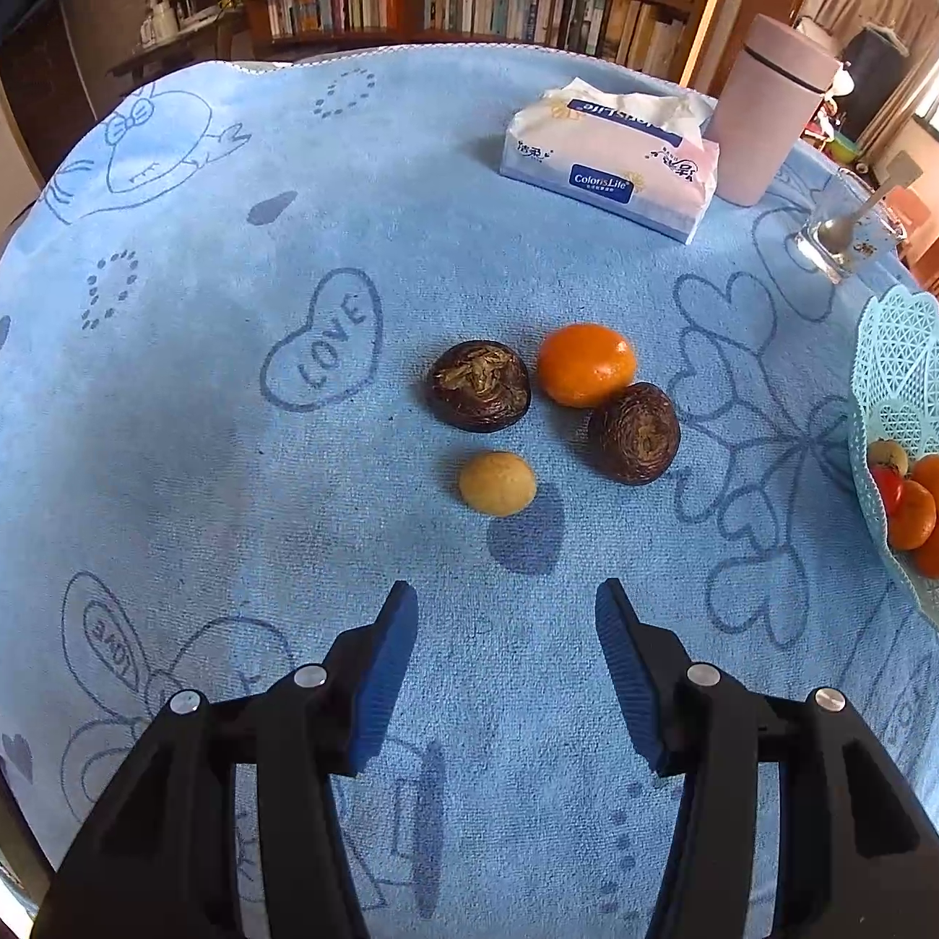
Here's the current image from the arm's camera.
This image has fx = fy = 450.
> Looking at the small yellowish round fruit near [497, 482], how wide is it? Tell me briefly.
Around 1.2 inches, I'd say.
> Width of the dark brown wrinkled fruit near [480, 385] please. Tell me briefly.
About 1.6 inches.
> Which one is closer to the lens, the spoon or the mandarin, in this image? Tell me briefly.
The mandarin, I think.
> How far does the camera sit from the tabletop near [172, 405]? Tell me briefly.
The tabletop sits about 6.7 inches away.
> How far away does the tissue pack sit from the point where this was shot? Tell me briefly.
8.1 inches or so.
